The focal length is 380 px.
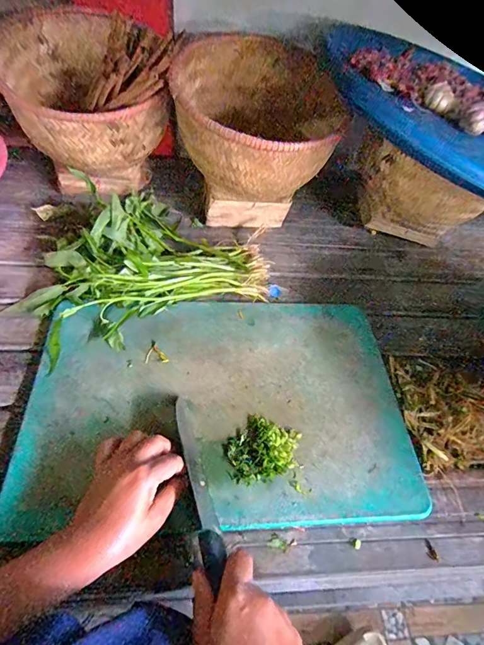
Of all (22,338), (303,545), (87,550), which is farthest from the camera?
(22,338)

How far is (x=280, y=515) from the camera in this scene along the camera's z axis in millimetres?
394

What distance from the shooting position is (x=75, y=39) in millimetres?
673

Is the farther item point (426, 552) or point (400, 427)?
point (400, 427)

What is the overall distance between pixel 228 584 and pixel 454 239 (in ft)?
2.318

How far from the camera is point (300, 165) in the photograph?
1.754ft

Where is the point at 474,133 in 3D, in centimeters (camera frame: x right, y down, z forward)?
(35.7, -29.0, 58.7)

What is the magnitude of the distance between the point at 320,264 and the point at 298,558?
447mm

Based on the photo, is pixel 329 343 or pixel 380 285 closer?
pixel 329 343

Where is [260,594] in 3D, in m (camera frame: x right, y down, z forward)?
(0.015, 0.216, 0.305)

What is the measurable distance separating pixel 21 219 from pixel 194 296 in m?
0.350

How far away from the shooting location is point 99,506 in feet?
1.099

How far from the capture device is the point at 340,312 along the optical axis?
59.3 centimetres

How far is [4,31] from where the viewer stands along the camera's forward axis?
590 millimetres

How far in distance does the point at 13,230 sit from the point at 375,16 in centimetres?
79.4

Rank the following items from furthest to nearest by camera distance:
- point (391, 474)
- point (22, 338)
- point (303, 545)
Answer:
point (22, 338), point (391, 474), point (303, 545)

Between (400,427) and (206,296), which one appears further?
(206,296)

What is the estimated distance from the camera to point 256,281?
57.0 cm

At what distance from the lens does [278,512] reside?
39.6 centimetres

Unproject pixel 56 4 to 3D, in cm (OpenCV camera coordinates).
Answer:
(-30.0, -51.3, 61.9)

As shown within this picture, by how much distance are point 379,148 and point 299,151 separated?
0.184 m

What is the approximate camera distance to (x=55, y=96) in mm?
723

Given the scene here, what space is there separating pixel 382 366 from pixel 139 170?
0.531 meters
